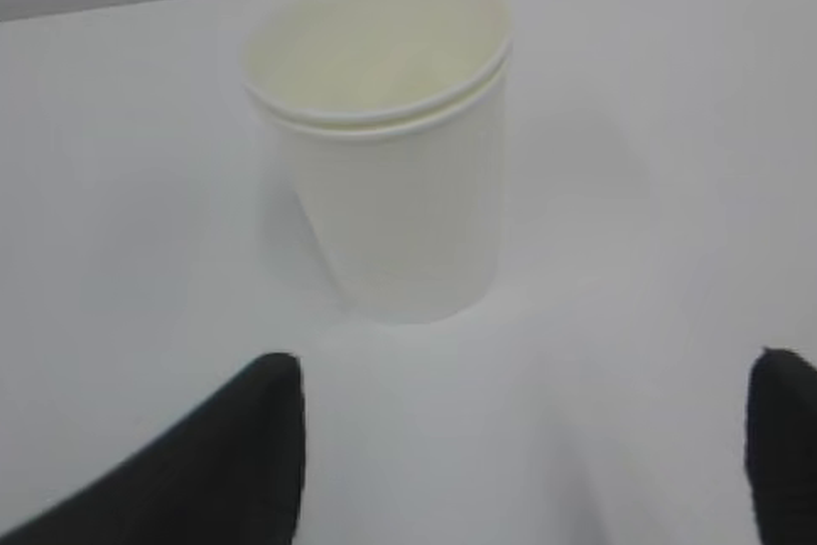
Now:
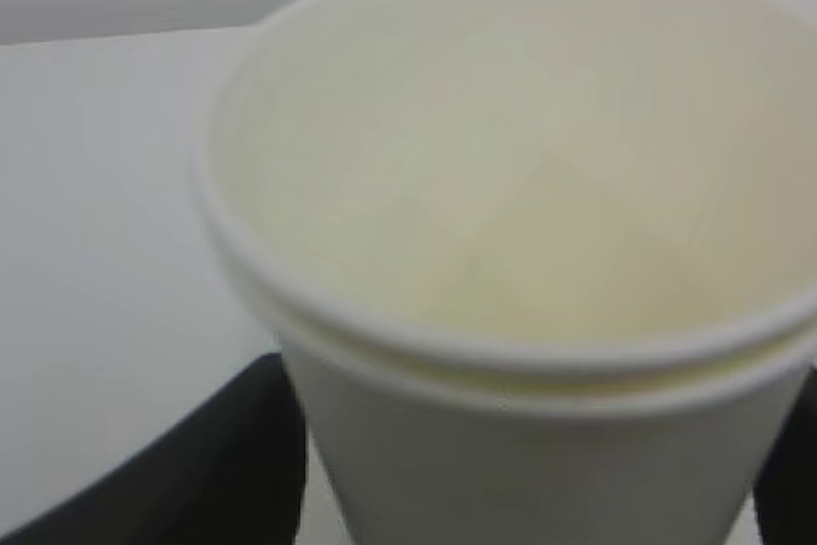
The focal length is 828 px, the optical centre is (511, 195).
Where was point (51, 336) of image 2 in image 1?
[162, 178]
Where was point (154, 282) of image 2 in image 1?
[213, 150]
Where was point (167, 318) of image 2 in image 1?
[223, 167]
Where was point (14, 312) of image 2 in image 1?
[139, 168]
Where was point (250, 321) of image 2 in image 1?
[268, 166]
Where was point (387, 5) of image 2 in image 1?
out of view
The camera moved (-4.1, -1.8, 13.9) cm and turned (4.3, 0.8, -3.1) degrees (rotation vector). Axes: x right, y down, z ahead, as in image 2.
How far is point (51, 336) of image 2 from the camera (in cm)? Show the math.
Match in image 1: (162, 178)
Lens distortion: small
With the camera's turn undone = (162, 178) rotated by (-4.3, -0.8, 3.1) degrees = (148, 221)
Disparity in y = 221 - 336 = -115 px
Pixels from centre = 221 - 195 = 26 px
Depth = (focal length × move down - pixels from centre × move ahead) / disparity = (828 × (-1.8) - 26 × 13.9) / (-115) = (-1490.4 - 361.4) / (-115) = -1851.8 / (-115) = 16.1 cm
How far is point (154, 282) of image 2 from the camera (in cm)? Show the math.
Match in image 1: (213, 150)
Lens distortion: small
With the camera's turn undone = (213, 150) rotated by (-4.3, -0.8, 3.1) degrees = (202, 196)
Disparity in y = 196 - 282 = -86 px
Pixels from centre = 196 - 195 = 1 px
Depth = (focal length × move down - pixels from centre × move ahead) / disparity = (828 × (-1.8) - 1 × 13.9) / (-86) = (-1490.4 - 13.9) / (-86) = -1504.3 / (-86) = 17.5 cm
